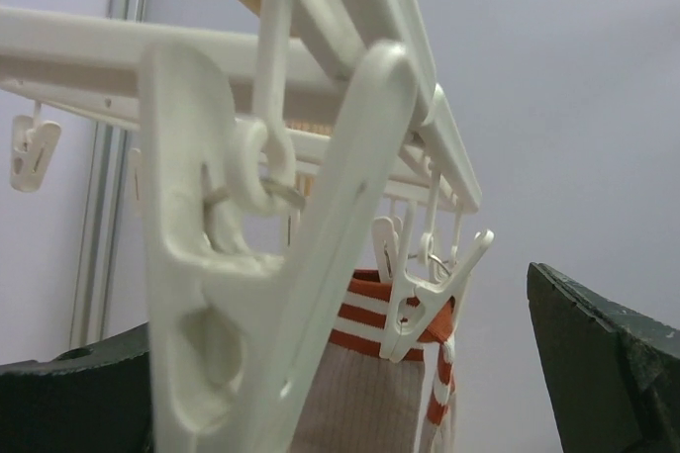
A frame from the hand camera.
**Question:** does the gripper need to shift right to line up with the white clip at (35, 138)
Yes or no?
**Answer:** No

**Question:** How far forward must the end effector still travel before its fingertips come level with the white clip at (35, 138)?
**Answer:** 0.150m

